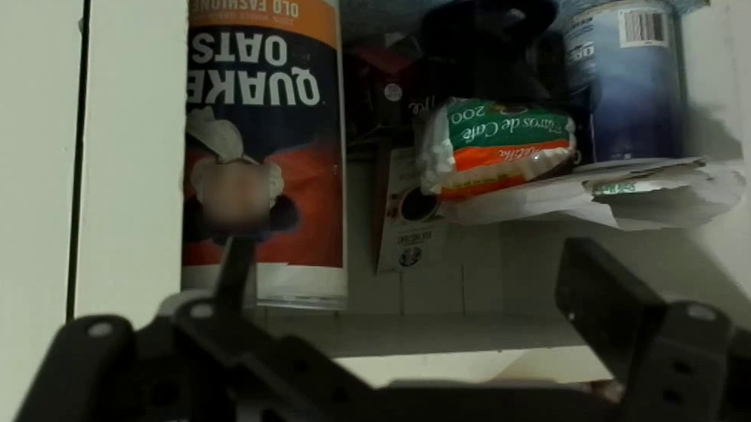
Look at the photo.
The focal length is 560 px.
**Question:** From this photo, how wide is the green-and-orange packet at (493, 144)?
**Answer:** 4.5 inches

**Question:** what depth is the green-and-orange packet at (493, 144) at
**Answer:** 16.6 inches

